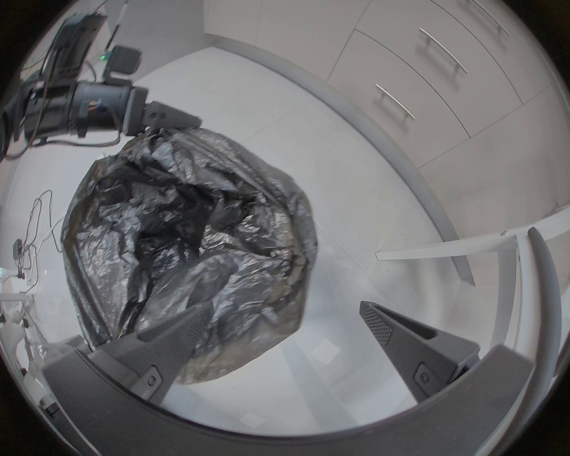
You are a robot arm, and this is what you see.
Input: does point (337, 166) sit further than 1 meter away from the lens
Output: no
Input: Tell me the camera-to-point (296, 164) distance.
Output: 0.441 meters or so.
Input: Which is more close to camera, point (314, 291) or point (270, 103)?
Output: The nearer one is point (314, 291).
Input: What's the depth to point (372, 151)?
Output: Approximately 0.538 meters.
